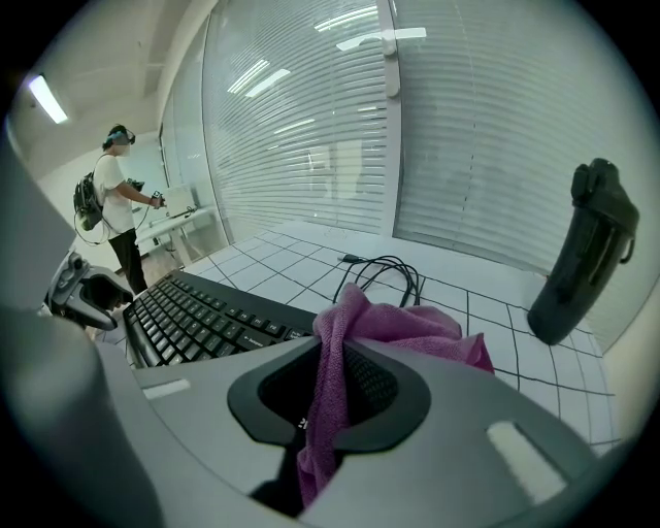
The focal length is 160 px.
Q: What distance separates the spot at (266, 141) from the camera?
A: about 48.2 cm
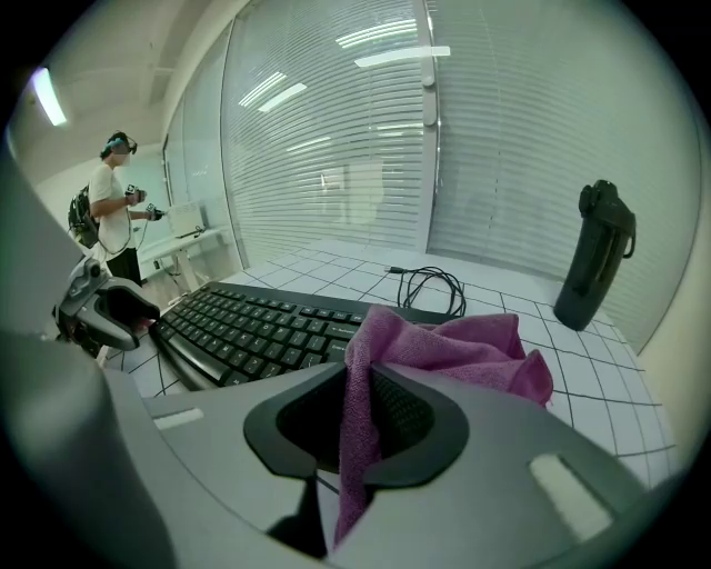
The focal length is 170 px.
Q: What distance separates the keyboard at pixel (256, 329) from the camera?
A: about 15.5 cm
